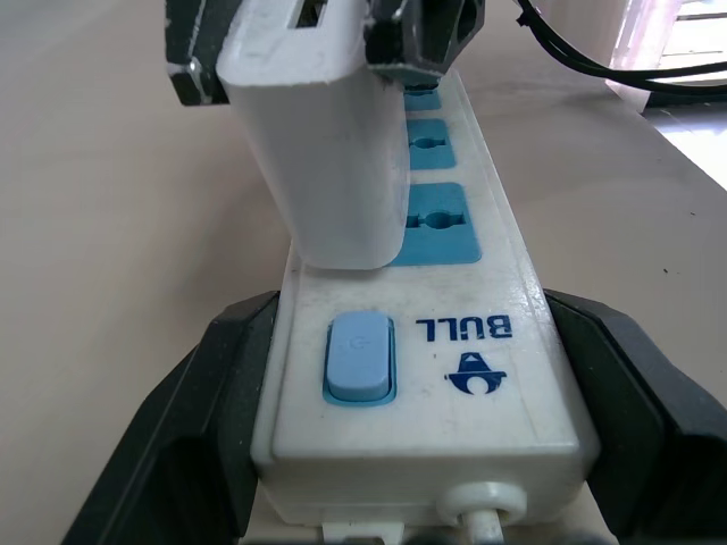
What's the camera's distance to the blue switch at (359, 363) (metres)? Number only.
0.08
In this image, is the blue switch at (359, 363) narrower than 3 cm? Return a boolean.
True
